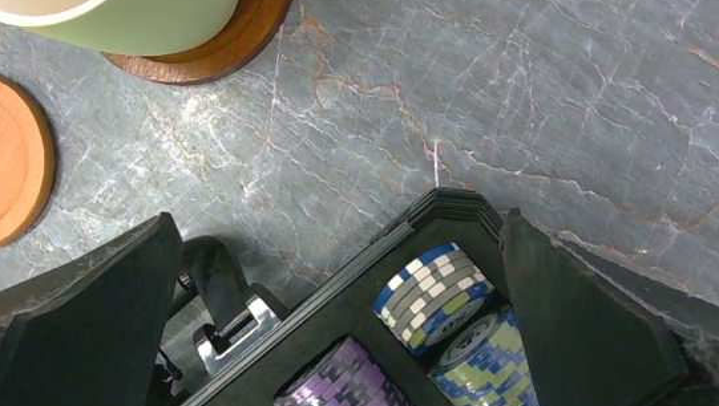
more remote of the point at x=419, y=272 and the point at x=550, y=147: The point at x=550, y=147
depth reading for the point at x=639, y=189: 10.0 inches
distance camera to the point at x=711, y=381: 2.7 inches
